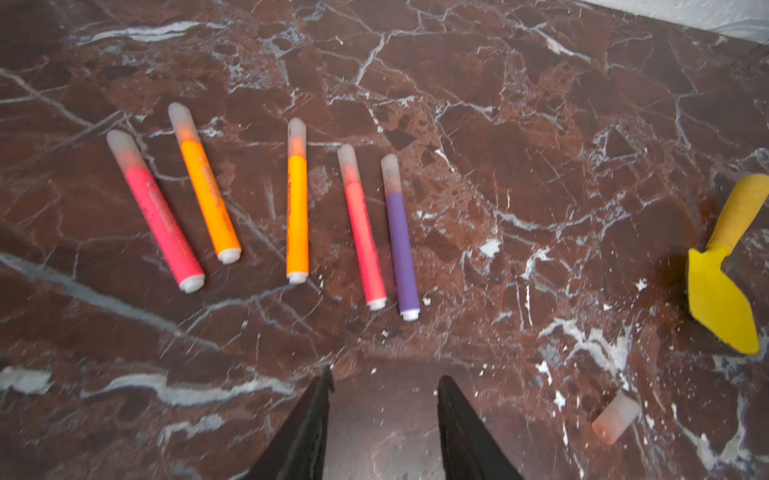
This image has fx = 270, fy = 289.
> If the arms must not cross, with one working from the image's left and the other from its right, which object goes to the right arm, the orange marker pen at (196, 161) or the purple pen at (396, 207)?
the purple pen
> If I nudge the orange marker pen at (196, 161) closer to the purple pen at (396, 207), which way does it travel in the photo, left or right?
right
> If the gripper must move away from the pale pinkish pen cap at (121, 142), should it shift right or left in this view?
right
